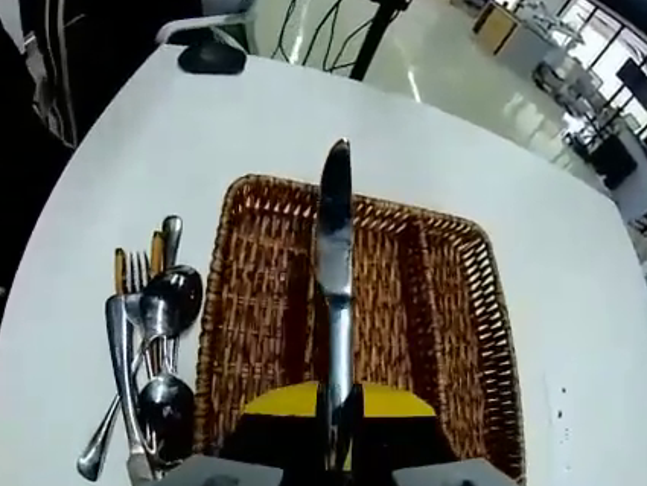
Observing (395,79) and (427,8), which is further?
(427,8)

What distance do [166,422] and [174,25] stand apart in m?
0.783

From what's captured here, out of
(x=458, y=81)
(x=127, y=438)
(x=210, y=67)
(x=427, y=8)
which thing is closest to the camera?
(x=127, y=438)

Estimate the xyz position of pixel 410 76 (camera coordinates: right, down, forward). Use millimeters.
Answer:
(734, -1423, 2423)

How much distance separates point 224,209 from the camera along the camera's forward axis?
23.6cm

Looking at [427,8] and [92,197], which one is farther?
[427,8]

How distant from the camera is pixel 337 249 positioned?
6.31 inches

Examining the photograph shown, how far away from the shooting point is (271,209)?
296 mm

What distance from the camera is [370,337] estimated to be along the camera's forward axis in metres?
0.269

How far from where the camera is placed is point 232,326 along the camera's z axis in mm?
240

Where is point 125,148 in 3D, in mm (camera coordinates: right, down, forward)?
(-219, -103, 296)

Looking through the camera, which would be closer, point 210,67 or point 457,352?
point 457,352

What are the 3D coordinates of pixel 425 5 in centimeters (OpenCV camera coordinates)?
(165.3, -394.0, 406.2)

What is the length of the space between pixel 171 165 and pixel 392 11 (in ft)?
1.808

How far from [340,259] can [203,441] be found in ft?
0.451

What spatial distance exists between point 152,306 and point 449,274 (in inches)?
11.37

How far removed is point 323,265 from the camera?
0.157 meters

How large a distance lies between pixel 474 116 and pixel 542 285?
8.394 feet

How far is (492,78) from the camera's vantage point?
3.178m

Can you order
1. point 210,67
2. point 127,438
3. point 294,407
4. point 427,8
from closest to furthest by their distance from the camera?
1. point 294,407
2. point 127,438
3. point 210,67
4. point 427,8

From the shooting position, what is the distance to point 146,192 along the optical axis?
0.279 metres

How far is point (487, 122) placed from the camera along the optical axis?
2.467 m

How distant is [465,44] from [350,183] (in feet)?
15.489
